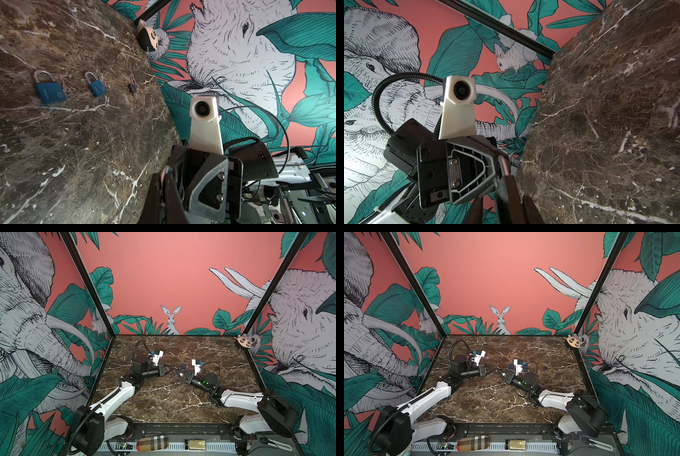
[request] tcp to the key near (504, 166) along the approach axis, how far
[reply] 1.5 cm.
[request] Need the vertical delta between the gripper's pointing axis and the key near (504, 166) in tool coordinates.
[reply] 1.6 cm up.
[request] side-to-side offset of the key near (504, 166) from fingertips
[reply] 0.4 cm right.
